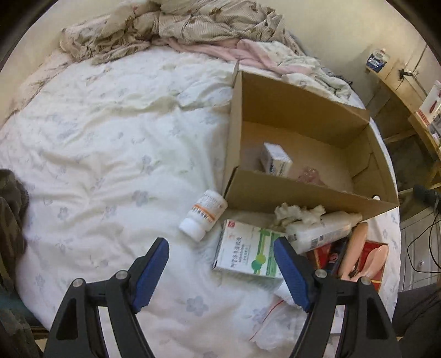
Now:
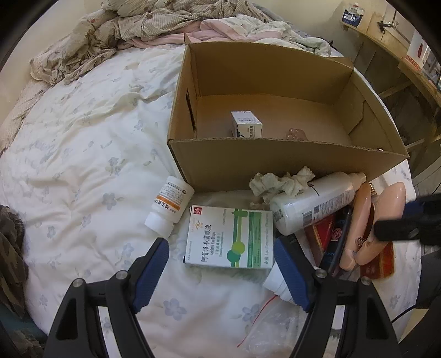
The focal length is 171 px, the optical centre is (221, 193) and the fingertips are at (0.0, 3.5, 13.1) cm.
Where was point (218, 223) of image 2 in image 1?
[247, 237]
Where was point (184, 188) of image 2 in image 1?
[221, 203]
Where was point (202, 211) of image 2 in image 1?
[235, 225]
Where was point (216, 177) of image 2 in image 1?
[252, 200]
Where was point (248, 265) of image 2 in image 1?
[267, 273]
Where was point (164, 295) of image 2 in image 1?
[190, 293]
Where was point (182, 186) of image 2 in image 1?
[220, 201]
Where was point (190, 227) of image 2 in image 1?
[224, 237]
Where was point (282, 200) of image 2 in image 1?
[297, 227]
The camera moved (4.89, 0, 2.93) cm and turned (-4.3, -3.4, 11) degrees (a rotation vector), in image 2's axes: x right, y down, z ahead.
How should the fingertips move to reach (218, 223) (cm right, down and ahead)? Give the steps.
Same point in image 1: (247, 237)
Lens distortion: small
Without the rotation = (247, 237) rotated by (4.3, 3.4, -11) degrees = (264, 217)
Parallax in x = 264 - 218 = 46 px
Pixels from centre = 264 - 221 = 43 px
Depth = (focal length * move right - pixels from centre * move ahead) / parallax = (171 * 4.89 - 43 * 2.93) / 46 = (836.19 - 125.99) / 46 = 710.2 / 46 = 15.4 cm
Right of the camera = (x - centre x) * depth / focal length = (218 - 221) * 15.4 / 171 = -0.3 cm
Down from the camera = (y - centre y) * depth / focal length = (223 - 193) * 15.4 / 171 = 2.7 cm
Offset = (right, down, depth) - fingertips = (-0.3, 2.7, 15.4) - (0.0, 3.5, 13.1) = (-0.3, -0.8, 2.3) cm
Between the fingers? no
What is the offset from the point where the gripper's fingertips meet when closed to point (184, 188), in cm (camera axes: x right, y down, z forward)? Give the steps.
Same point in image 1: (221, 203)
Lens distortion: small
Without the rotation = (221, 203) rotated by (4.3, 3.4, -11) degrees = (232, 189)
Parallax in x = 232 - 184 = 48 px
Pixels from centre = 232 - 221 = 11 px
Depth = (focal length * move right - pixels from centre * move ahead) / parallax = (171 * 4.89 - 11 * 2.93) / 48 = (836.19 - 32.23) / 48 = 803.96 / 48 = 16.7 cm
Right of the camera ~ -3.8 cm
Down from the camera ~ -0.5 cm
Offset = (right, down, depth) - fingertips = (-3.8, -0.5, 16.7) - (0.0, 3.5, 13.1) = (-3.8, -4.0, 3.6) cm
Between the fingers? no
